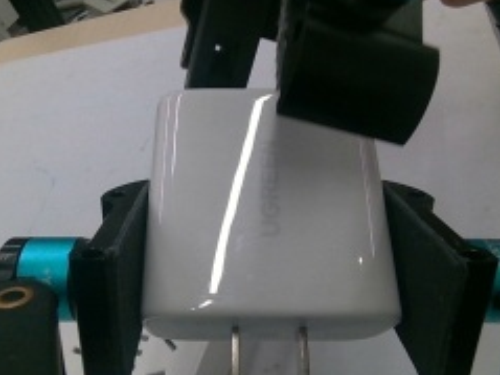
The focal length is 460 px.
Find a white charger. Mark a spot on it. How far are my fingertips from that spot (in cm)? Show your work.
Where the fingertips would meet: at (260, 241), depth ≈ 11.4 cm
White charger: at (268, 265), depth ≈ 8.8 cm
Ahead = object depth − fingertip depth = 8.8 − 11.4 = -2.6 cm
Right of the fingertips ≈ -0.1 cm
Down from the fingertips ≈ 0.3 cm
Total distance = √(ahead² + right² + down²) = √((-2.6)² + (-0.1)² + 0.3²) = 2.6 cm
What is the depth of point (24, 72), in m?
0.491
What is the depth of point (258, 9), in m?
0.139
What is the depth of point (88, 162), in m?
0.338
